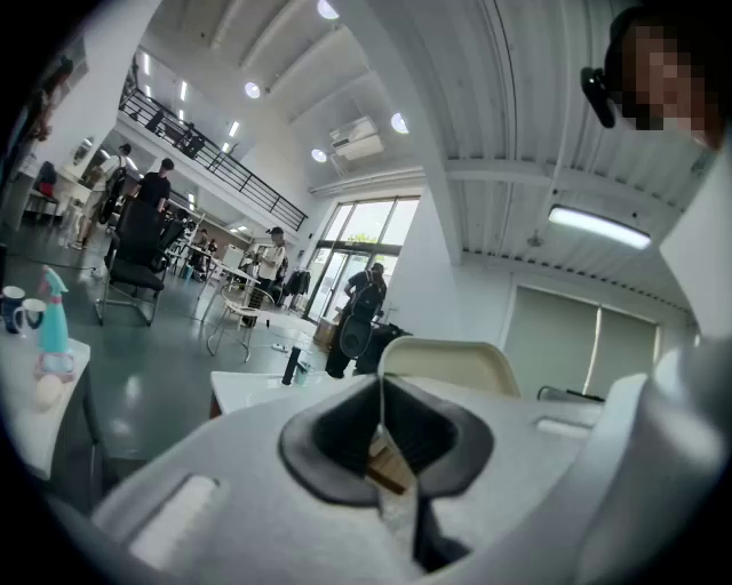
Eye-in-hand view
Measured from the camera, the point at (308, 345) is 107.6 inches away.
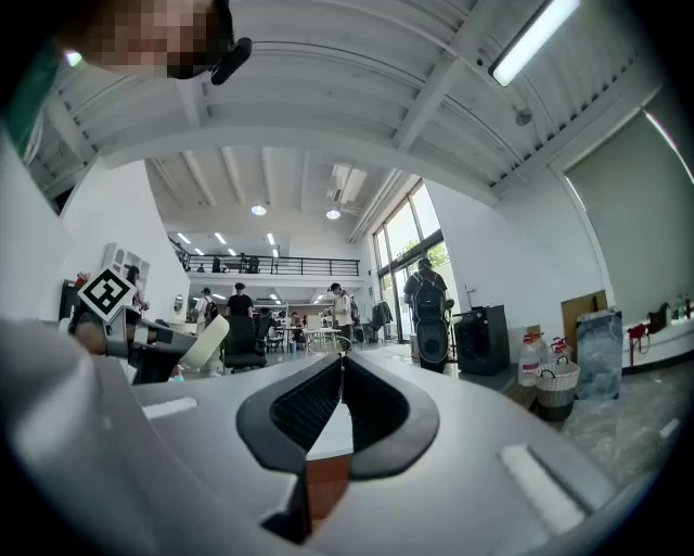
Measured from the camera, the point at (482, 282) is 87.0 inches away.
